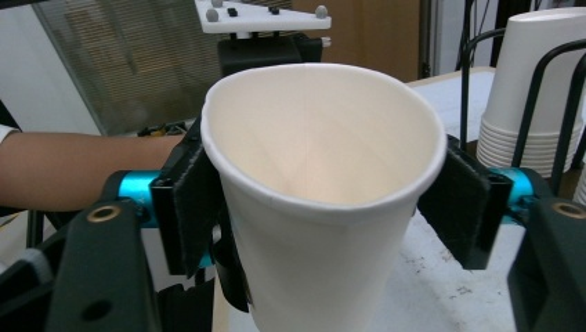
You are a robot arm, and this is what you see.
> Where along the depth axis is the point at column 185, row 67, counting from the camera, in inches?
71.8
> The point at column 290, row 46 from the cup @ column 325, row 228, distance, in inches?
5.2
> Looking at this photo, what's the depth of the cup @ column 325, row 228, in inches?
2.5
